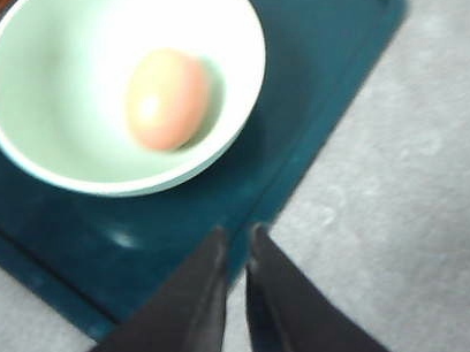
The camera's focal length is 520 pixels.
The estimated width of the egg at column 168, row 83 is 42 mm.
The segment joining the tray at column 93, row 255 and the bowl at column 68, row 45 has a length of 114 mm.
